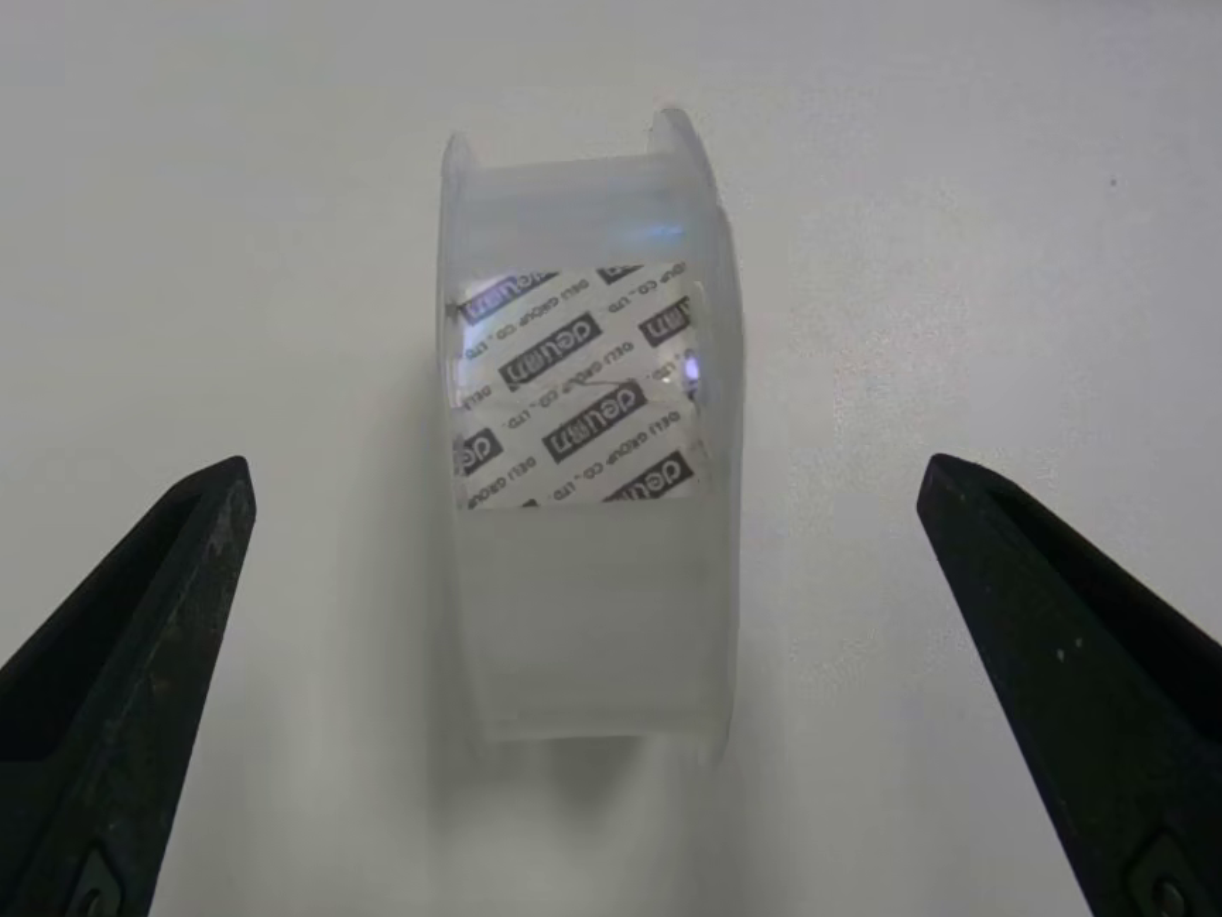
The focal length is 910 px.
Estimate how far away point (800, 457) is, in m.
0.21
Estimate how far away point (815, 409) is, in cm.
21.0
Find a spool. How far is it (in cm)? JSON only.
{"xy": [589, 589], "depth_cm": 12.7}
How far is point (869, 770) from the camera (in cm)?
19.7
